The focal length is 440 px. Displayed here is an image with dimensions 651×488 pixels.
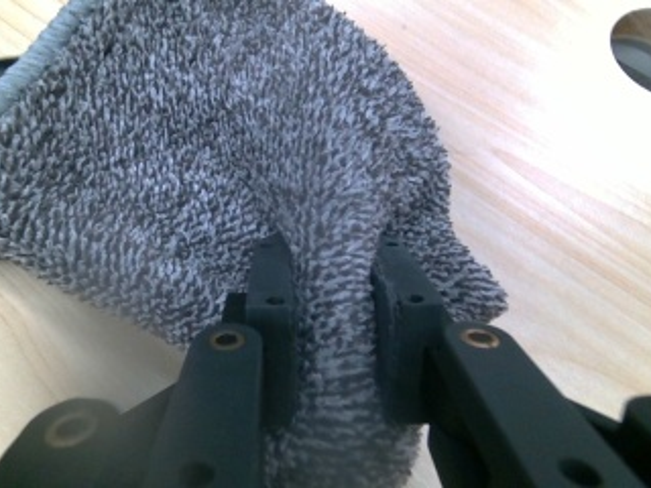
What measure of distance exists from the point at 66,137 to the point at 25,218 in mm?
19

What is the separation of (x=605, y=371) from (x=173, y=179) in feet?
0.488

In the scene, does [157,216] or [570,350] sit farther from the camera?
[570,350]

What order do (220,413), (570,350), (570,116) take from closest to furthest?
1. (220,413)
2. (570,350)
3. (570,116)

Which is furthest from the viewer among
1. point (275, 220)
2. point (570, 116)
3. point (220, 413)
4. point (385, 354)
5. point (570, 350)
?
point (570, 116)

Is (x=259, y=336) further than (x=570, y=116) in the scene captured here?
No

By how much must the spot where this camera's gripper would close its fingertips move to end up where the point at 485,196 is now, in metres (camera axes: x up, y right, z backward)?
(0.026, 0.060, -0.056)

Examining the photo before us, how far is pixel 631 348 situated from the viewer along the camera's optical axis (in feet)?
0.515

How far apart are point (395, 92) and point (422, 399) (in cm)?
7.1

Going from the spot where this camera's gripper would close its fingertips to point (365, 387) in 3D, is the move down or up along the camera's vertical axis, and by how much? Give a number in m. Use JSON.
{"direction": "down", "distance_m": 0.018}

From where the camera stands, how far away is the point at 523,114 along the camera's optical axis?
0.600 feet

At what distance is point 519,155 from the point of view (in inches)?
6.95

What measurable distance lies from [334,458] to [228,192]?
0.199ft

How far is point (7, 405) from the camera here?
0.408 feet

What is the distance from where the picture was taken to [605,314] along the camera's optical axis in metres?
0.160

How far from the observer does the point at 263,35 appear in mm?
103

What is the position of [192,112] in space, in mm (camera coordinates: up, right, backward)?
(31, -32, -102)

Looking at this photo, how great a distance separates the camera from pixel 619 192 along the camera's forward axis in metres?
0.177

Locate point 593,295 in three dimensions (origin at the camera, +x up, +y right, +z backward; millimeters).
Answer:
(-18, 92, -161)

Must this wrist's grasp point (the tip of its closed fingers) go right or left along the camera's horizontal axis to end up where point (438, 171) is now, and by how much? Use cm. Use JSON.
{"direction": "right", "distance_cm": 2.9}

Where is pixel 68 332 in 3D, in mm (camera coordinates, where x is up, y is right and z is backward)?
(-28, -82, -133)

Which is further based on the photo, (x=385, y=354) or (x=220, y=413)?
(x=385, y=354)

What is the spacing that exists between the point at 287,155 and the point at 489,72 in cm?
12.6

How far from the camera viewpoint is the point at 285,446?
0.255ft

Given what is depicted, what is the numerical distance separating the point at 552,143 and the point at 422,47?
6.5 cm

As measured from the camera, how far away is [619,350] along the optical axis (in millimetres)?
156

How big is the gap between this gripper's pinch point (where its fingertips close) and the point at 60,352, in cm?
8.8
